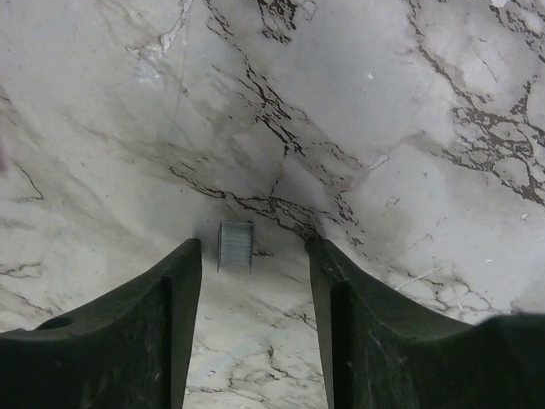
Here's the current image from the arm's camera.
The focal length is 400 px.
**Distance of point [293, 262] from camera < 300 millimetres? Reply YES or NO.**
YES

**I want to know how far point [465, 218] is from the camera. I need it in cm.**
14.1 centimetres or so.

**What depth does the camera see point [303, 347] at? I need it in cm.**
18.8 centimetres.

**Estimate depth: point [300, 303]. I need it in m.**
Its depth is about 0.170 metres.

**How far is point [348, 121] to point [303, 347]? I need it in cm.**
Best guess: 11.5 centimetres.

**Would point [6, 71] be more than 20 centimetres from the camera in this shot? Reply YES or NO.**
NO

